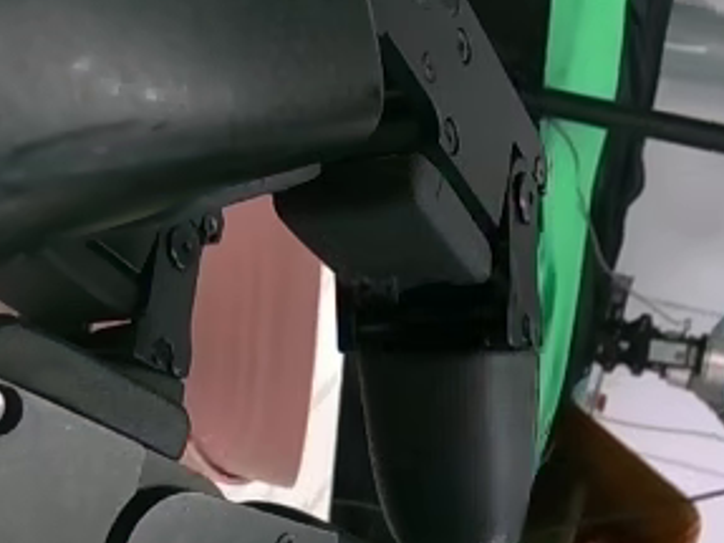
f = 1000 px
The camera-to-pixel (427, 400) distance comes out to 14 cm.
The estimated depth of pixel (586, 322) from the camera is 136 cm.
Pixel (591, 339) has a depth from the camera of 143 cm.
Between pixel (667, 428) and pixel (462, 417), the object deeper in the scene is pixel (667, 428).
